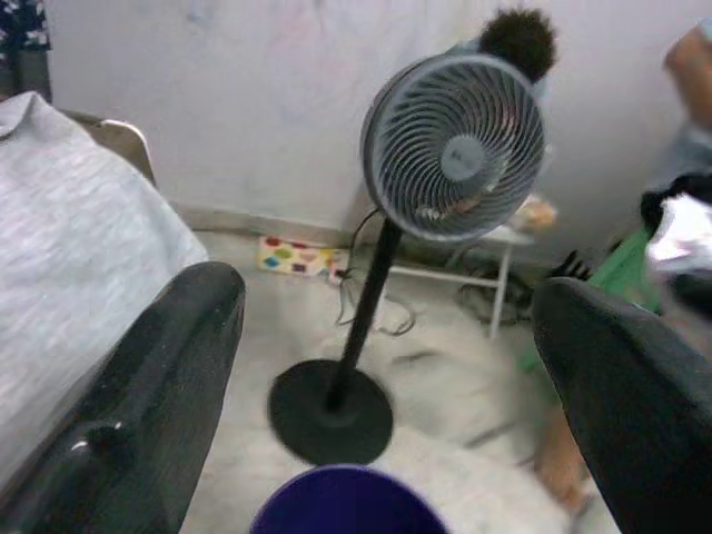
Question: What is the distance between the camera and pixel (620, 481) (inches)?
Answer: ~2.8 in

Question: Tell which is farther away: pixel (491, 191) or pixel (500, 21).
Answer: pixel (500, 21)

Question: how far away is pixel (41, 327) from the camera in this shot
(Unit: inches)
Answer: ~6.9 in

